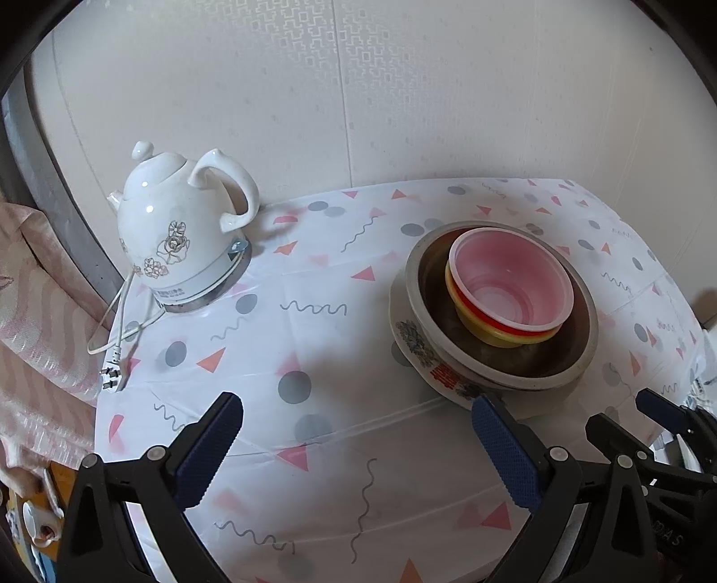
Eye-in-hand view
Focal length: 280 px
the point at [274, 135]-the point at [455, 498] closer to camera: the point at [455, 498]
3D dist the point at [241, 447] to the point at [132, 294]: 31 cm
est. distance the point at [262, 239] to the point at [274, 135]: 16 cm
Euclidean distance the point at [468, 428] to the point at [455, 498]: 6 cm
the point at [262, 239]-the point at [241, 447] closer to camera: the point at [241, 447]
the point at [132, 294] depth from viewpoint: 32 cm
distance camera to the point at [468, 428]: 19 cm
